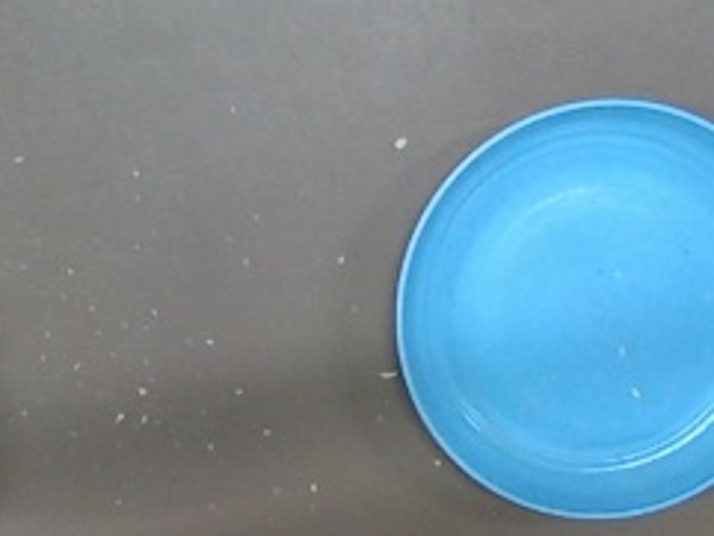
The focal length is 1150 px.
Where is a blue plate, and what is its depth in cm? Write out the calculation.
Pixel: (605, 285)
Endpoints: (605, 102), (605, 516)
Apparent span = 516 - 102 = 414 px
Physical span ≈ 19.8 cm
Distance from the camera = focal length · physical span / apparent span = 1150 · 19.8 / 414 = 55.0 cm
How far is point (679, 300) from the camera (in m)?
0.556
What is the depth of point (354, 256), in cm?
55.1
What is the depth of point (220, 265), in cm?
54.9
